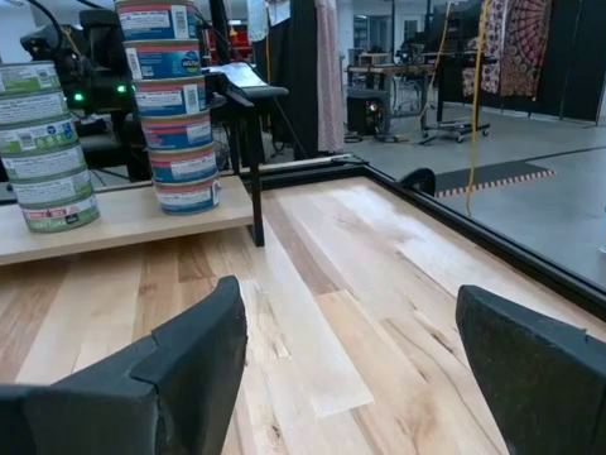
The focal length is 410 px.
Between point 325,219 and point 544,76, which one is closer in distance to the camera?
point 325,219

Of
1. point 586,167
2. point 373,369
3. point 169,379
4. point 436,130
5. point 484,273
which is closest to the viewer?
point 169,379

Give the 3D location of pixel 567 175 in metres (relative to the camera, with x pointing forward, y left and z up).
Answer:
(3.631, -2.424, 0.480)

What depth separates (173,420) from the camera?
6.2 centimetres

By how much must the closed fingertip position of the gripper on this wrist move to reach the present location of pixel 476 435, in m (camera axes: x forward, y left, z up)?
(0.144, -0.096, -0.112)

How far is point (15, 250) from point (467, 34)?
17.362 ft

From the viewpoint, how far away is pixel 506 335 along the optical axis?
0.266ft

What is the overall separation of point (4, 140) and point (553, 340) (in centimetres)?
55.6

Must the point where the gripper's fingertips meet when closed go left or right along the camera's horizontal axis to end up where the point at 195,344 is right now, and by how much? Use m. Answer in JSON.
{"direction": "left", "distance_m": 0.033}

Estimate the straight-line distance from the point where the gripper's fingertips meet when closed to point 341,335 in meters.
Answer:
0.26

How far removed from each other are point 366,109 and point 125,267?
5.22m

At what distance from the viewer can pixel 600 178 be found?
136.25 inches

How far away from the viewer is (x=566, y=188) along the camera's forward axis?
3.29 metres

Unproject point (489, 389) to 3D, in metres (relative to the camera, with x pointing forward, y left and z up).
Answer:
(0.088, -0.041, -0.036)

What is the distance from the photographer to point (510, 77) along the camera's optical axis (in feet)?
19.66

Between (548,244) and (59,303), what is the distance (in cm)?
265.3

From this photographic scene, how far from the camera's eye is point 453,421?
10.38 inches

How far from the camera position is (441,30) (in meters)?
4.87

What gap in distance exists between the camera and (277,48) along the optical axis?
4.60m

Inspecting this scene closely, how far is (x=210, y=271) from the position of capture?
48.8 centimetres

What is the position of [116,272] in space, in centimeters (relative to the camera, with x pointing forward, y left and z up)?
(50.0, 22.4, -5.4)

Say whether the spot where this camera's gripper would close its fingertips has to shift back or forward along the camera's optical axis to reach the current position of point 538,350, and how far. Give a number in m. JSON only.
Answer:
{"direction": "back", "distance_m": 0.037}

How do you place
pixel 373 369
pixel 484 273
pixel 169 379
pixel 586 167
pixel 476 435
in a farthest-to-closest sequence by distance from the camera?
pixel 586 167 → pixel 484 273 → pixel 373 369 → pixel 476 435 → pixel 169 379

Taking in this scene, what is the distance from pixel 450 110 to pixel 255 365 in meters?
6.30

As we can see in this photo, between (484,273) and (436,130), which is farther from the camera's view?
(436,130)

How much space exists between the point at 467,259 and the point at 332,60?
14.225 feet

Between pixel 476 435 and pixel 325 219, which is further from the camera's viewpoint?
pixel 325 219
